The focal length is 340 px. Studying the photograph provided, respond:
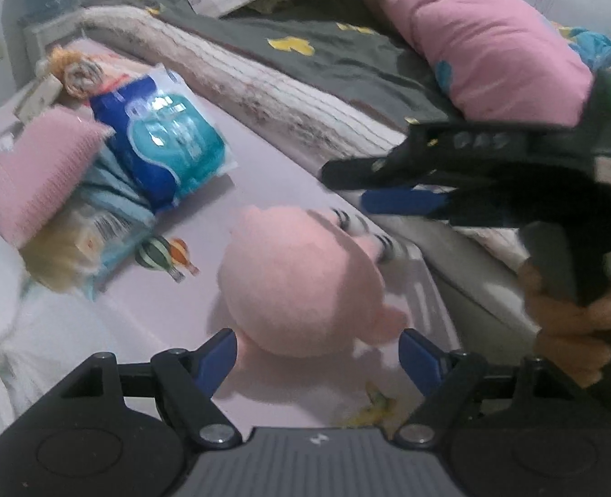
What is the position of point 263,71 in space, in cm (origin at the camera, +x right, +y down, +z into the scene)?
(-4.8, -19.5, 33.7)

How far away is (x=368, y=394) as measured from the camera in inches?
8.24

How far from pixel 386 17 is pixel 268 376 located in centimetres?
63.7

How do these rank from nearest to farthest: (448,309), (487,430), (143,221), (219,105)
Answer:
(487,430), (143,221), (448,309), (219,105)

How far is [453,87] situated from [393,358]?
353 millimetres

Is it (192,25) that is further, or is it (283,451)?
(192,25)

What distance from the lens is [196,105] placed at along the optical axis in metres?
0.257

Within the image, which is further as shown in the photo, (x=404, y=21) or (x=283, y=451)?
(x=404, y=21)

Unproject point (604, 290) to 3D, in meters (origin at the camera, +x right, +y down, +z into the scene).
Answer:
(0.131, 0.018, 0.105)

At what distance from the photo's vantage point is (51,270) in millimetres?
193

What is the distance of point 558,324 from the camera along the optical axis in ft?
0.422

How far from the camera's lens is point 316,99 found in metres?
0.320

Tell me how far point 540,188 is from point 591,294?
0.190ft

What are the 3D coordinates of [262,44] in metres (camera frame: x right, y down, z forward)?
(-0.058, -0.263, 0.379)

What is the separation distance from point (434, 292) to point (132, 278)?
0.249 metres

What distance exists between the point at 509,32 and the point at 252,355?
0.452m

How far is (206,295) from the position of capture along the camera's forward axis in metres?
0.238

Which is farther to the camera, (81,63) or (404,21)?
(404,21)

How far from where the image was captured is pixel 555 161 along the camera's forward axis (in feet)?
0.292

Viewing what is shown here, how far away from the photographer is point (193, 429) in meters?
0.061

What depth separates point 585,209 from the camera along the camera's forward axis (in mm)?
98

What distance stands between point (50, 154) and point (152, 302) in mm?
131

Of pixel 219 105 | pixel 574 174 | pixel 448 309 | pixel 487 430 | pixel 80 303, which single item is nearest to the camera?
pixel 487 430
